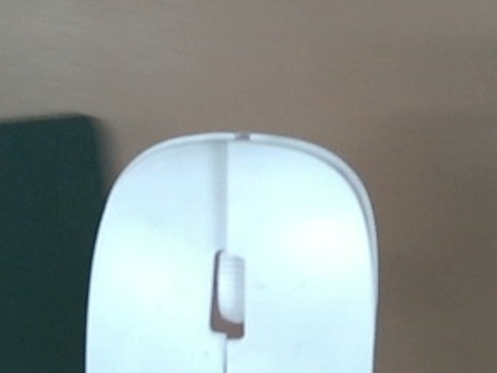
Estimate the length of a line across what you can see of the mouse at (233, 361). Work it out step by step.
Physical span ~ 5.4 cm
Endpoints: (85, 356), (372, 367)
Span in pixels = sqrt((372 - 85)**2 + (367 - 356)**2) = 287 px
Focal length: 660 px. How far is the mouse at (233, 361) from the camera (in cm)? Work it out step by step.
Depth = focal length * physical span / span in pixels = 660 * 5.4 / 287 = 12.4 cm
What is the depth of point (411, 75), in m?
0.256
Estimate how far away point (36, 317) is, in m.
0.291
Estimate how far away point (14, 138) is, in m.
0.277
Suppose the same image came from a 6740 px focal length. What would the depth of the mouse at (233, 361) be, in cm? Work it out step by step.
Depth = focal length * physical span / span in pixels = 6740 * 5.4 / 287 = 126.8 cm
